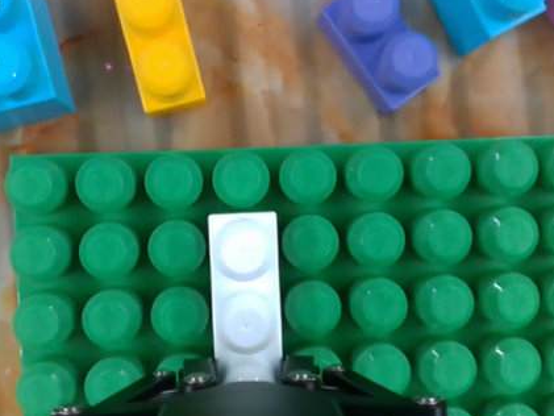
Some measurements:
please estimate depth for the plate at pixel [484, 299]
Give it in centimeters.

approx. 23.2 cm

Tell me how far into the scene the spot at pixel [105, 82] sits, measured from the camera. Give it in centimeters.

approx. 30.9 cm

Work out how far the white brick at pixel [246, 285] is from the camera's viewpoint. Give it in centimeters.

approx. 17.7 cm

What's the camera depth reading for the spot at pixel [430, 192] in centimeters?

approx. 22.8 cm

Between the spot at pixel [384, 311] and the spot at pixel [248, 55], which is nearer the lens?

the spot at pixel [384, 311]

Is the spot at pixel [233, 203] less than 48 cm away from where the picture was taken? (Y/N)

Y

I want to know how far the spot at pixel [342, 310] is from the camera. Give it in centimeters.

approx. 22.8 cm

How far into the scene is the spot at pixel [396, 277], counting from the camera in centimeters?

approx. 23.4 cm

